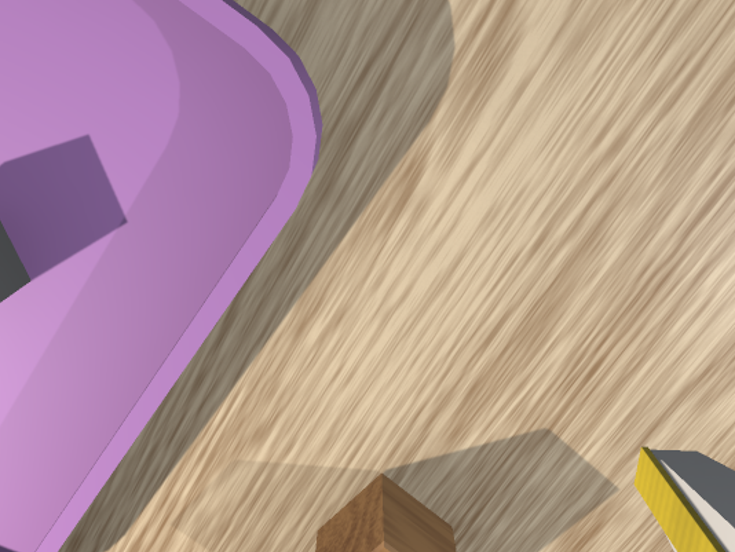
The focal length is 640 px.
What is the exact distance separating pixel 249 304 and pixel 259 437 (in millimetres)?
61

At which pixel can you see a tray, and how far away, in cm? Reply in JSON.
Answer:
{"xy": [98, 222], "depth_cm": 23.5}

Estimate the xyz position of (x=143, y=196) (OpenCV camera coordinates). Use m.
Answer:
(-0.082, -0.029, 0.232)

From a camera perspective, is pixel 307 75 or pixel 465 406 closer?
pixel 307 75

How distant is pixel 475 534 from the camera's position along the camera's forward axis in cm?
28.8

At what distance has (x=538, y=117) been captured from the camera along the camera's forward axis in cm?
22.5

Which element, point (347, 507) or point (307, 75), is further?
point (347, 507)

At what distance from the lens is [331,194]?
0.235 meters

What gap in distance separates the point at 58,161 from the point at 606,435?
0.795ft

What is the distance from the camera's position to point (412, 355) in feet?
0.844

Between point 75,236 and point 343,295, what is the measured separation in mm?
104

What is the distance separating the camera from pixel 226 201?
0.232 m

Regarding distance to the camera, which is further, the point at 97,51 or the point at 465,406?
the point at 465,406

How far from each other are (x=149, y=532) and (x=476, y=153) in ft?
0.727

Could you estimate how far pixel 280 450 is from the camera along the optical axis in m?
0.273

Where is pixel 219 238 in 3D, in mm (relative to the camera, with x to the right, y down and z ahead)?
(-56, -14, 237)

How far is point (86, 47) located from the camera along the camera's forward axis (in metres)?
0.214

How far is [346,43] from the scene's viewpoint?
0.711 ft
